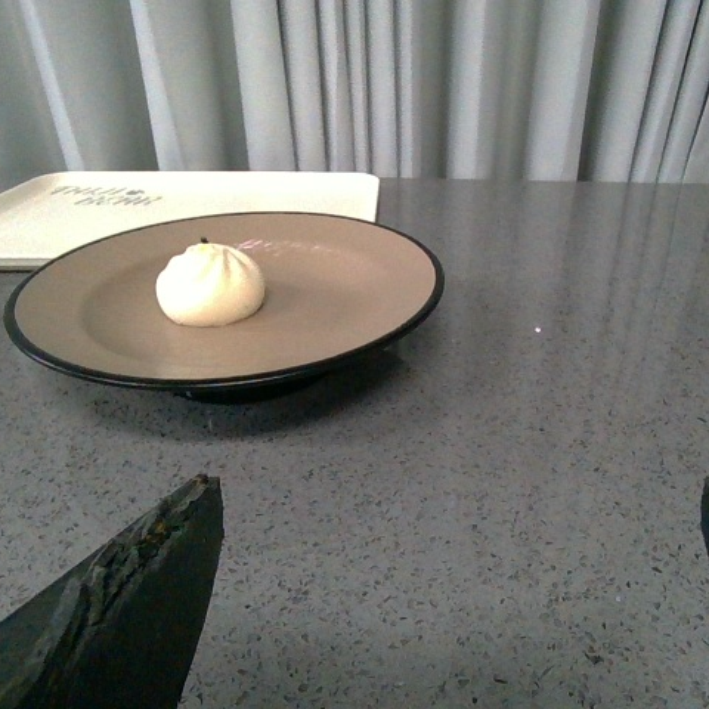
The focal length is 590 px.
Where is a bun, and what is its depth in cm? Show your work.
Pixel: (210, 284)
Opposite edges: (160, 308), (257, 264)
Apparent span = sqrt((257 - 160)^2 + (308 - 264)^2) = 107 px
Real span ≈ 5.7 cm
Depth = focal length * real span / apparent span = 590 * 5.7 / 107 = 31.4 cm
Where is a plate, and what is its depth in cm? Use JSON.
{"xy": [358, 288], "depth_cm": 35.9}
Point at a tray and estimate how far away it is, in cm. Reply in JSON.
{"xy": [151, 207], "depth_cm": 58.6}
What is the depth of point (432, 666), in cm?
18.0
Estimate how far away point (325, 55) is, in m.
0.64
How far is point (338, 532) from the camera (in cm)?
22.5
